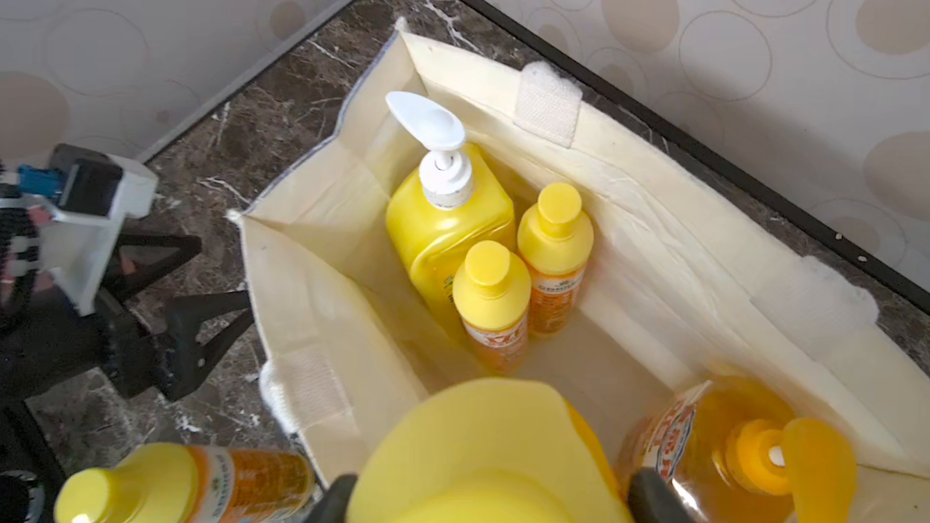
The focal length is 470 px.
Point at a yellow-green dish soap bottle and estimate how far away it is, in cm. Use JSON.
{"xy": [449, 210], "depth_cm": 31.4}
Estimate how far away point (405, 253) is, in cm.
34.2
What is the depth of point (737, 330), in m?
0.263
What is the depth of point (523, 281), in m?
0.313
